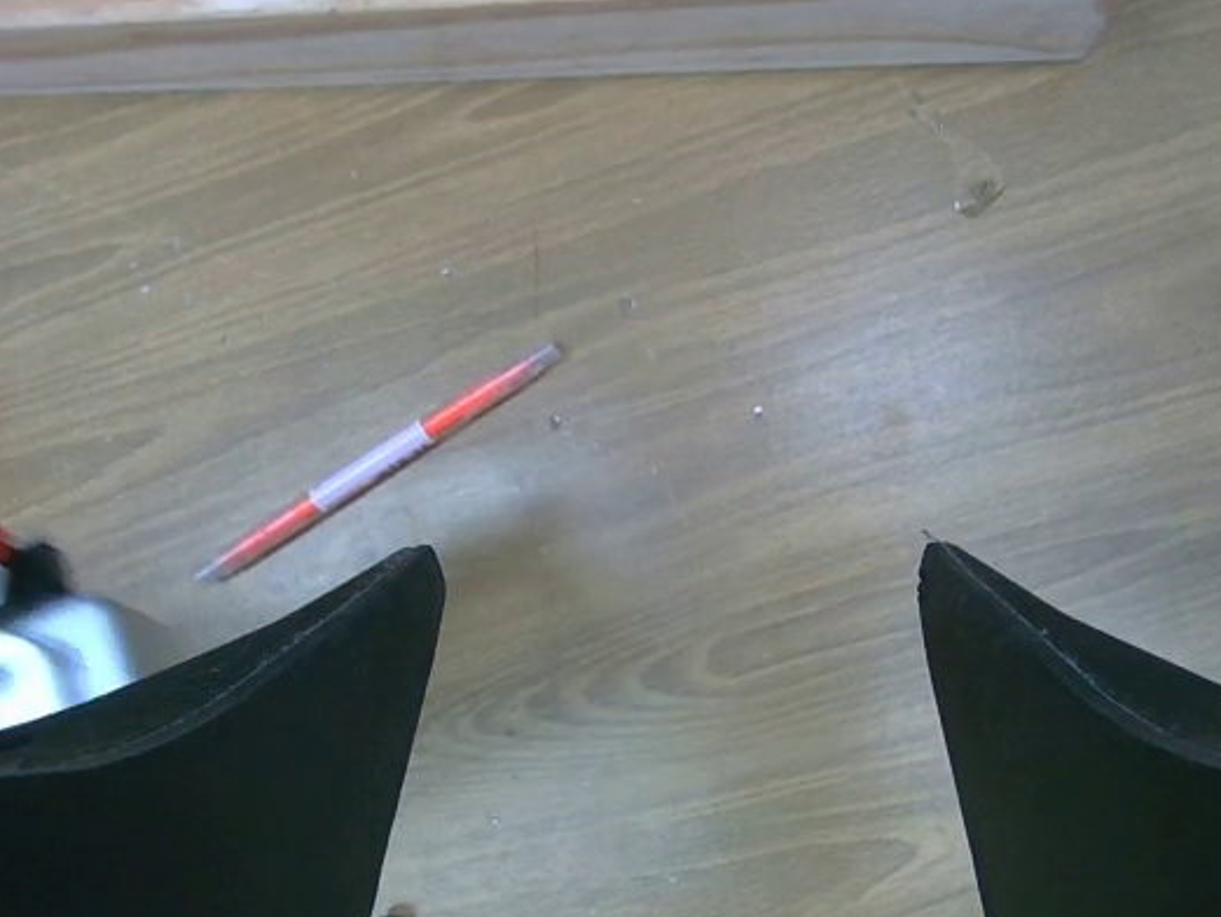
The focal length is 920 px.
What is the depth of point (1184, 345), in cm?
29.7
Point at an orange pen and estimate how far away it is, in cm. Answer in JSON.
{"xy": [382, 464], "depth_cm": 32.9}
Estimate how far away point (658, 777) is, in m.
0.312
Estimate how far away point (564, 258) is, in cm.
32.5
